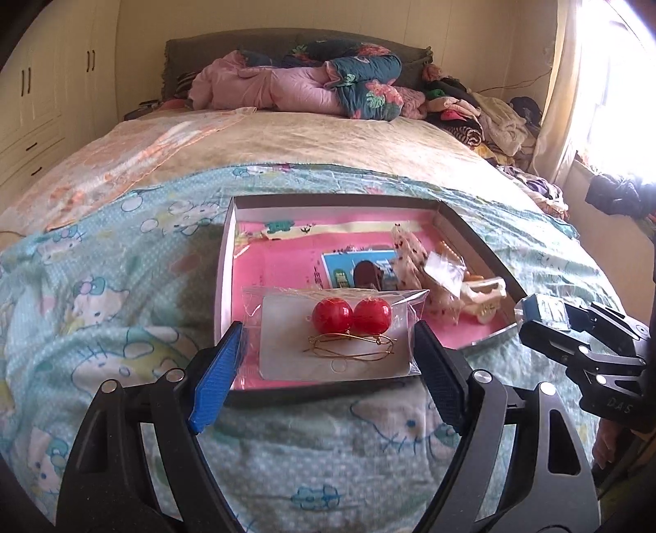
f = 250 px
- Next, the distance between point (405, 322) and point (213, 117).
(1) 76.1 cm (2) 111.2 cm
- (2) 111.2 cm
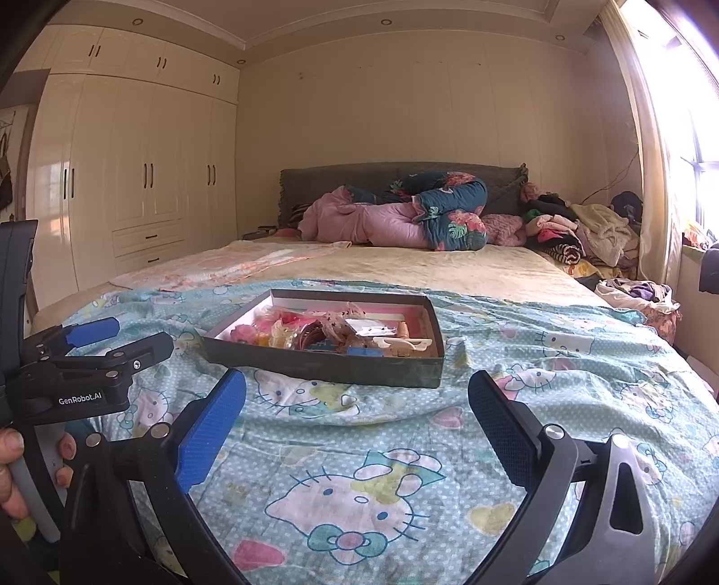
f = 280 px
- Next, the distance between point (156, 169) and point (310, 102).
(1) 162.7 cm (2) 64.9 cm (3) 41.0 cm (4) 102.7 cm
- (1) 162.7 cm
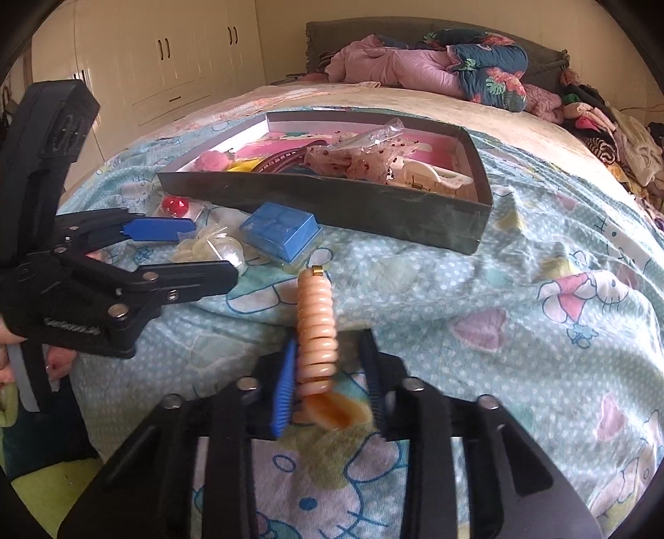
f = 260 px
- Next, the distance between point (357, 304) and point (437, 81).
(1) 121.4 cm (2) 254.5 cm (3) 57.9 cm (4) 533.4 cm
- (1) 121.4 cm
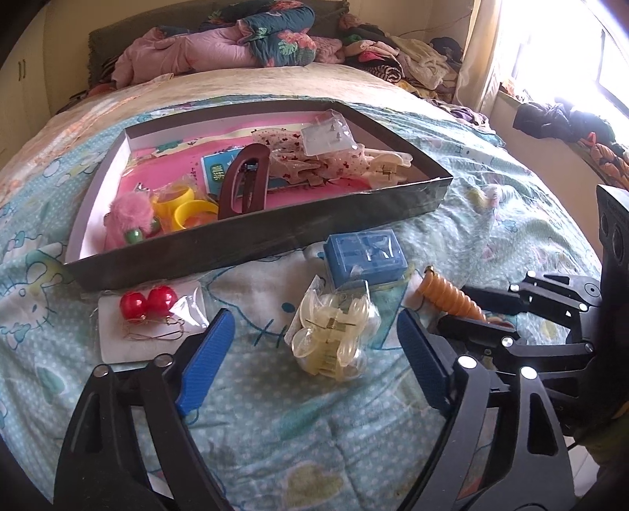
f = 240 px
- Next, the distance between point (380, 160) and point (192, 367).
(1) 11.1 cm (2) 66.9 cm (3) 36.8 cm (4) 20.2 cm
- (4) 20.2 cm
